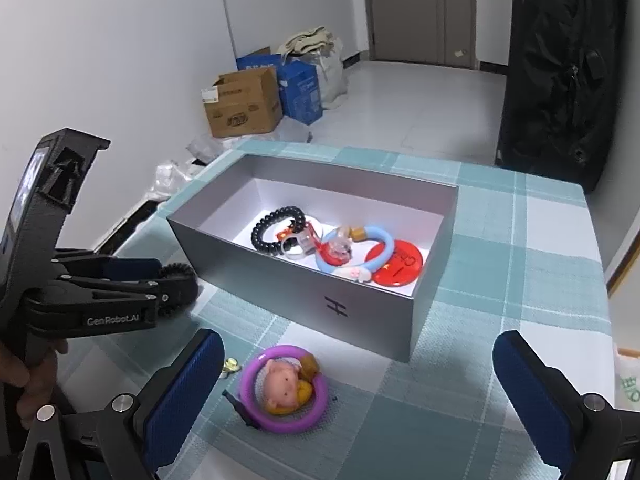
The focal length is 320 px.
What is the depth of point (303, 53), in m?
1.289
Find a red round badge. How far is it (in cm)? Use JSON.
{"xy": [402, 268], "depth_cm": 22.3}
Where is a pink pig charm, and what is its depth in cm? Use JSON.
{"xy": [283, 374], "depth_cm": 15.6}
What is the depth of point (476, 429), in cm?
14.2
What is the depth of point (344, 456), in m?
0.139
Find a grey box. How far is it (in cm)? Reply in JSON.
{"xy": [382, 320], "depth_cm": 15.6}
